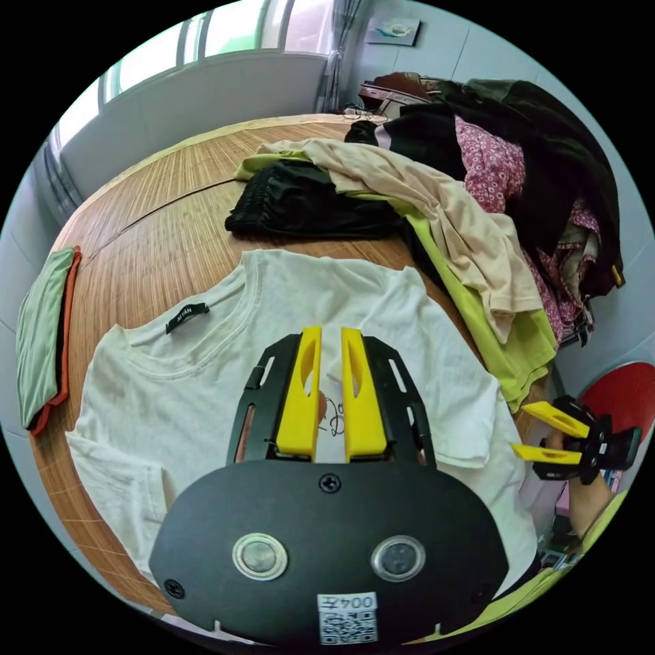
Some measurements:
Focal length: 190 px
Input: Work out how far the point at (465, 460) is from the point at (389, 391). Measure in cm. No need to be exact.
Output: Approx. 22 centimetres.
Input: Camera-wise, the point at (355, 467) or the point at (389, 391), which is closer?
Output: The point at (355, 467).
Input: Depth reading at the point at (385, 310) (cm)? No need to be exact.
Output: Approx. 23 centimetres.
Input: In the actual world, the point at (322, 198) is how far from the point at (300, 212) (cm)? No need to be exact.
Output: Approx. 5 centimetres.
Input: What is the depth value of the point at (300, 212) (cm)? No need to be exact.
Output: Approx. 27 centimetres.
Input: Compute the depth of the point at (465, 460) in camera coordinates. Measure in cm. No need to be exact.
Output: Approx. 17 centimetres.
Input: Say which is nearer to the lens: the point at (322, 198) or the point at (393, 296).
Output: The point at (393, 296).
Input: Straight-line distance, the point at (385, 310) to the point at (355, 467) (cm)? No need to be exact.
Output: Approx. 20 centimetres.
